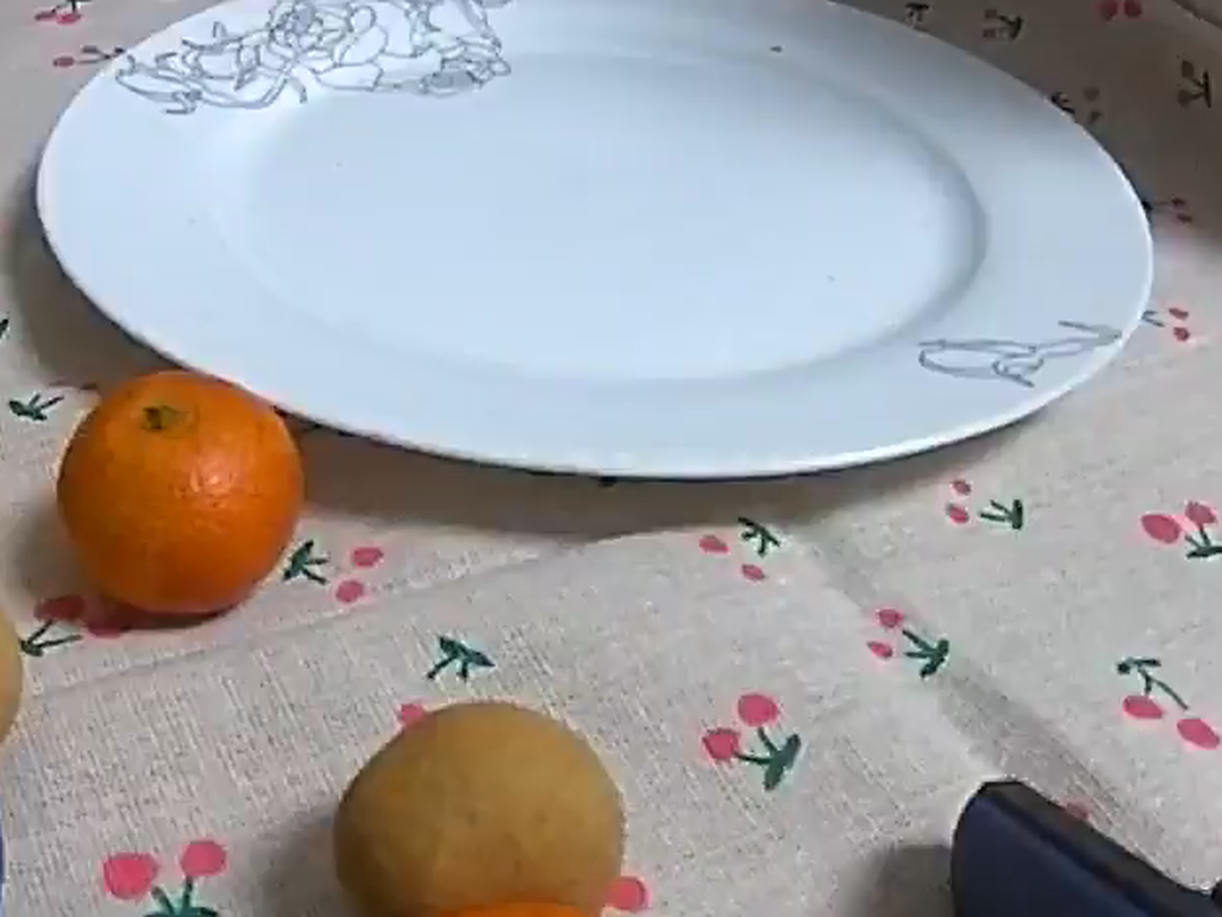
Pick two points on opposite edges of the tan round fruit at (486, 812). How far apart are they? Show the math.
Real size ≈ 2.8 cm
Endpoints: (336, 829), (622, 797)
Size in the image = sqrt((622 - 336)^2 + (829 - 797)^2) = 288 px
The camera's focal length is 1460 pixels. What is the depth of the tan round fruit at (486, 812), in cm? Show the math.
Distance from the camera = focal length * real size / size in the image = 1460 * 2.8 / 288 = 14.2 cm
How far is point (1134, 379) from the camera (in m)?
0.225
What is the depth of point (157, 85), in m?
0.281
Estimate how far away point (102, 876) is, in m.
0.149
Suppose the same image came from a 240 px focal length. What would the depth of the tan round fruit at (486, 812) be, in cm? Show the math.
Distance from the camera = focal length * real size / size in the image = 240 * 2.8 / 288 = 2.3 cm
